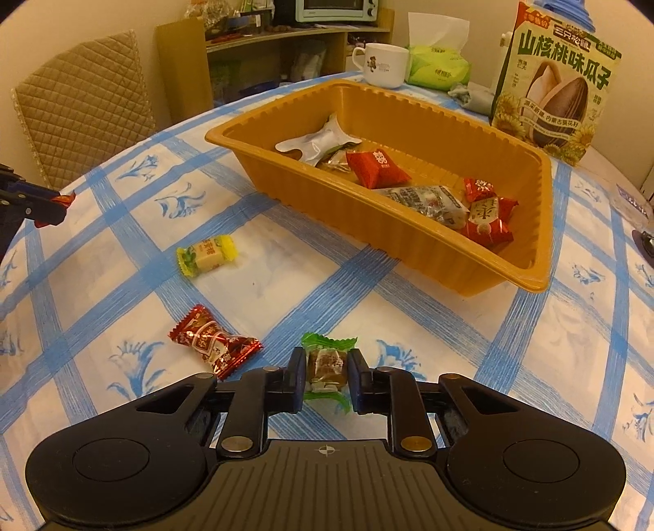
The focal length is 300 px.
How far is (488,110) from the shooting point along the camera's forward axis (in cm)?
44.1

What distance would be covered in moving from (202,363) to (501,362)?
0.198 meters

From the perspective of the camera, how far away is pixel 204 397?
0.247 feet

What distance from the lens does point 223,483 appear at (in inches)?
1.75

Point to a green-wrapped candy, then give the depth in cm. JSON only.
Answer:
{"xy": [328, 366], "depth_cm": 12.8}

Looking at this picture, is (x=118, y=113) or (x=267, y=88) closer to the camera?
(x=118, y=113)

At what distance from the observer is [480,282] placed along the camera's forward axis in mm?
184

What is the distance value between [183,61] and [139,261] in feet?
2.906

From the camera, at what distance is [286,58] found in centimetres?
113.2

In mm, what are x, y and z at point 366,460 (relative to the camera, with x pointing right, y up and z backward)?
(8, -35, -53)

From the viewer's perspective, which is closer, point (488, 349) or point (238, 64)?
point (488, 349)

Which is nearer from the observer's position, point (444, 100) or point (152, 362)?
point (152, 362)

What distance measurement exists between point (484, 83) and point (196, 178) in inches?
47.24

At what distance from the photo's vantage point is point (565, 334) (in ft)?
0.635

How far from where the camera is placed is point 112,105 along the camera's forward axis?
2.149ft

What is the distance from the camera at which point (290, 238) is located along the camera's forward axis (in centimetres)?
24.0

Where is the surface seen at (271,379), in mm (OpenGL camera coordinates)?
(-17, -31, -93)

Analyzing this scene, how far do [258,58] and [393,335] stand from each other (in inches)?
56.19
